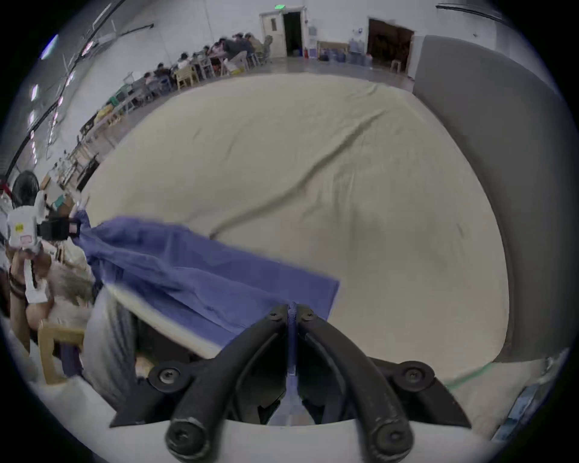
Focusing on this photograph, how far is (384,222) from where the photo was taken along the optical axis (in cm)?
28.0

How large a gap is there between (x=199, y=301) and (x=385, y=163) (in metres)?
0.482

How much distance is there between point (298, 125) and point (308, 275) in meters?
0.429

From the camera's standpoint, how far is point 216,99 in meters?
0.673

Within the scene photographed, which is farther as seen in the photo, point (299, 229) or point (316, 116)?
point (316, 116)

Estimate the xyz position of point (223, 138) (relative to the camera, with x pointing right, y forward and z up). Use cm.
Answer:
(-19.8, 44.6, 28.3)

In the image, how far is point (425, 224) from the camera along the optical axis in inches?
10.68

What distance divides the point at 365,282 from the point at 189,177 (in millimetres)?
448

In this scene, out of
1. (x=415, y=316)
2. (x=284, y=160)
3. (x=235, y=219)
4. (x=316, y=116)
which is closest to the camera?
(x=415, y=316)

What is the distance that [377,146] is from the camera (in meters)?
0.387

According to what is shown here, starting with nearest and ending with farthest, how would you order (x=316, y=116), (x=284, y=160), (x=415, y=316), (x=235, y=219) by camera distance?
1. (x=415, y=316)
2. (x=235, y=219)
3. (x=284, y=160)
4. (x=316, y=116)

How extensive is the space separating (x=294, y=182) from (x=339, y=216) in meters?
0.114

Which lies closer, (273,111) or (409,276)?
(409,276)

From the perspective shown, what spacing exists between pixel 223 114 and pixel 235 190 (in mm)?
449

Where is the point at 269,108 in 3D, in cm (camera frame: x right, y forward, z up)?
(-7.4, 52.6, 45.2)

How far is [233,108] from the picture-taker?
1.839 ft

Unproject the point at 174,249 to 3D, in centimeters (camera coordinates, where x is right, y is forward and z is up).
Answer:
(-21.3, 27.2, -3.4)

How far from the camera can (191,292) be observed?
0.237 metres

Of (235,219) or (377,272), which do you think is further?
(235,219)

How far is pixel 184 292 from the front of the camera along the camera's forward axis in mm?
238

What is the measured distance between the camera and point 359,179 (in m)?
0.331

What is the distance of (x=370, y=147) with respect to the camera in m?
0.384

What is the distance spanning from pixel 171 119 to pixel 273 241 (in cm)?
91.9
